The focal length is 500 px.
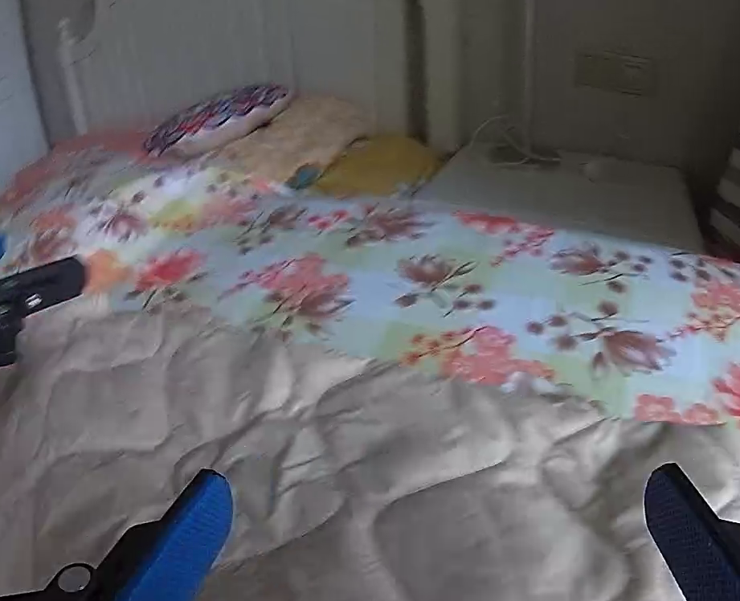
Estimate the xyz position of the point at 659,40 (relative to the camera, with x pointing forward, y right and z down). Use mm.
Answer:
(820, 588, -574)

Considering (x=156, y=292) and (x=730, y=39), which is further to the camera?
(x=730, y=39)

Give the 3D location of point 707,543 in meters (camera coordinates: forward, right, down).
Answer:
(0.067, 0.061, 0.045)

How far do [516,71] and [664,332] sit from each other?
0.88 m

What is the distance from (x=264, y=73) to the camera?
49.12 inches

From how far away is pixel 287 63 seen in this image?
1205mm

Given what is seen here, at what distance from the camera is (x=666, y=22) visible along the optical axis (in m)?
0.79

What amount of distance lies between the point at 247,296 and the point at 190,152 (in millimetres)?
696

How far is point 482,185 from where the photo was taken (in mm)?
921

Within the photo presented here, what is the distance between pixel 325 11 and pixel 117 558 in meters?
1.27

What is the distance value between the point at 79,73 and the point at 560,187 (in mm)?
1799

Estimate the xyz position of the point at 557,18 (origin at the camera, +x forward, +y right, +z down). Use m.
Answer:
(0.898, 0.380, -0.624)

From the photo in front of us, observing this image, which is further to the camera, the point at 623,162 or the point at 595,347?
the point at 623,162

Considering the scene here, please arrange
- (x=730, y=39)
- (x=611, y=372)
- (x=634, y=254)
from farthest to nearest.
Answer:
(x=730, y=39), (x=634, y=254), (x=611, y=372)

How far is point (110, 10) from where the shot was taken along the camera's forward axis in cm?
133.2

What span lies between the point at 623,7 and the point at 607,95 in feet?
0.69

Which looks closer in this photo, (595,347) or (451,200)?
(595,347)

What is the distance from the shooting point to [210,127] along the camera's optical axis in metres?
0.98

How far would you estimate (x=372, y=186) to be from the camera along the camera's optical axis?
0.98m

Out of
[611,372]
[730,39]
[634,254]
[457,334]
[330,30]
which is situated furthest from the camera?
[330,30]

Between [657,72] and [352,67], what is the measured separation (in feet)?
2.36

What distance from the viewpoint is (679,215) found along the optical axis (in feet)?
2.56

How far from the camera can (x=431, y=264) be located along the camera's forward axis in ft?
1.40
